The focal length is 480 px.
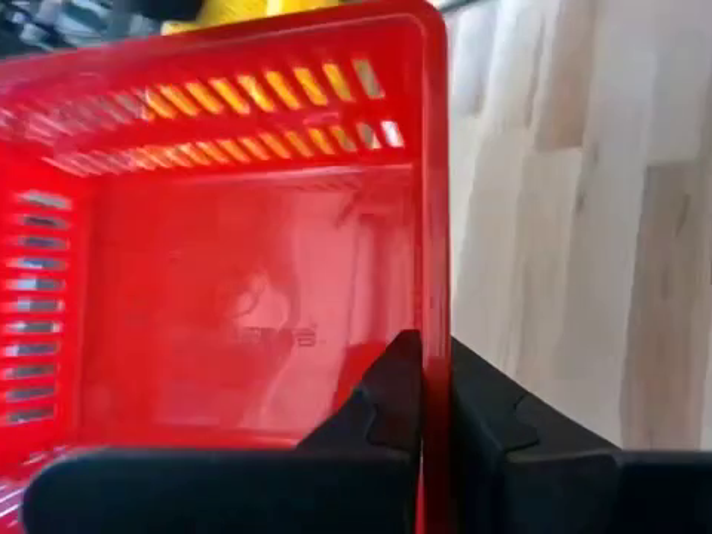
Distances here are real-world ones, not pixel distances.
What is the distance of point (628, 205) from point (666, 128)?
2.18 inches

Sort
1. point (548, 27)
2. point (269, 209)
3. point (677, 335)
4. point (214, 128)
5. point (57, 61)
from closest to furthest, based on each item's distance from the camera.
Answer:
point (57, 61)
point (214, 128)
point (269, 209)
point (677, 335)
point (548, 27)

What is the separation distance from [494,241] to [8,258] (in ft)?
1.005

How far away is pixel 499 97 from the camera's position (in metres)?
0.407

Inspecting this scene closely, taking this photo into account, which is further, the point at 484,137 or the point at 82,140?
the point at 484,137

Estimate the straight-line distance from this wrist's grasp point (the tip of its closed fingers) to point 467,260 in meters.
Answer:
0.295

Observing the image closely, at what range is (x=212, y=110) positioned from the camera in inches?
6.19

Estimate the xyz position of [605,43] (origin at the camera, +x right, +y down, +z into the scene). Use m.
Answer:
(0.187, -0.167, 0.346)

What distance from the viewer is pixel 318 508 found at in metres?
0.035

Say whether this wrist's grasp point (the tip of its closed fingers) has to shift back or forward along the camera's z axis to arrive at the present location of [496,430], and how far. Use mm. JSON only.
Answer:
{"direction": "back", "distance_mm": 46}

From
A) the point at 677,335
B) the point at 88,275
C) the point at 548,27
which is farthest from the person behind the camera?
the point at 548,27

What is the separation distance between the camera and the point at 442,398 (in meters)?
0.084

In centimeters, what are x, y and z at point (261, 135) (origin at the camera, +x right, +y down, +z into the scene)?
(-3.2, -4.5, 16.9)

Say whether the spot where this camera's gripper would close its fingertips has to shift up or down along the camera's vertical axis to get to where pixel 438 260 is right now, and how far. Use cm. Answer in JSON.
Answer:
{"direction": "up", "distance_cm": 2.1}

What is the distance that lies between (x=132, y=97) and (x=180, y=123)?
1.7cm

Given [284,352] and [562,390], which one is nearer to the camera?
[284,352]

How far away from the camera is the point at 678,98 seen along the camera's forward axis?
0.984 feet

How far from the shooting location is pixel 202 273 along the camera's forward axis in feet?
0.652

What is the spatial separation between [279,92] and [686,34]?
1.017ft

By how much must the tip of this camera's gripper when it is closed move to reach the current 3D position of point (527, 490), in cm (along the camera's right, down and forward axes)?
(0.1, 0.4, -5.7)

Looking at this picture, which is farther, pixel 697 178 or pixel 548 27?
pixel 548 27

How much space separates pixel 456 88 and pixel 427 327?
40.7 centimetres

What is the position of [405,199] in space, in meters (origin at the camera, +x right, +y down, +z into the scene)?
(0.019, -0.025, 0.177)

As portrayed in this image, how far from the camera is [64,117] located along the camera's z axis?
6.61 inches

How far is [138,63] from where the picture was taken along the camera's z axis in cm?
13.5

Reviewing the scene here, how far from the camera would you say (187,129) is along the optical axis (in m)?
0.171

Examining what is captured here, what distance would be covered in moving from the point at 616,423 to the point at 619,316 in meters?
0.067
